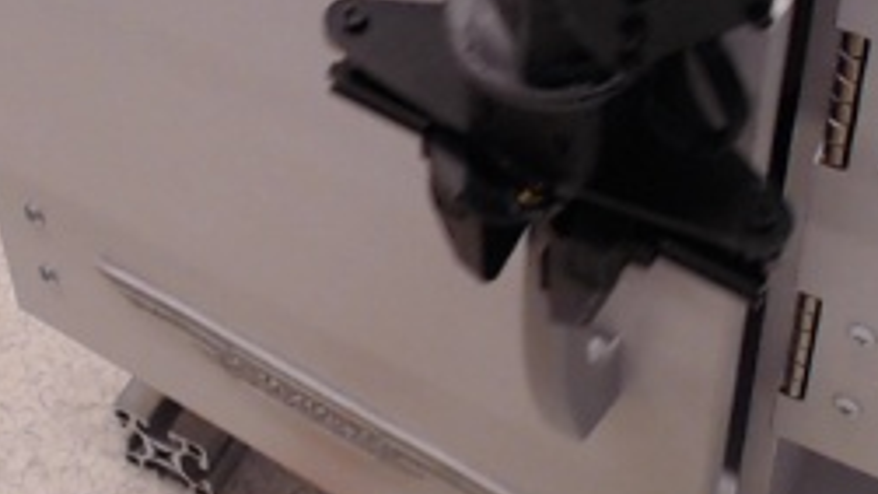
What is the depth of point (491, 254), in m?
0.47
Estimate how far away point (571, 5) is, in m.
0.34
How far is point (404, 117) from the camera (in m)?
0.45
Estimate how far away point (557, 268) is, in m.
0.44
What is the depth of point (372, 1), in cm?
43.7
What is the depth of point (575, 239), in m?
0.43
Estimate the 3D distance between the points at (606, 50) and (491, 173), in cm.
8.7
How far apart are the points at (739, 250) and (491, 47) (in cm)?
7.8
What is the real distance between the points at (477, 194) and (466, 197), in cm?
0.5
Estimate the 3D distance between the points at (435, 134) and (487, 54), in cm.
6.2
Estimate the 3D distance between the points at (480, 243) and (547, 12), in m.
0.12
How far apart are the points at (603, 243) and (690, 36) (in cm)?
7.6
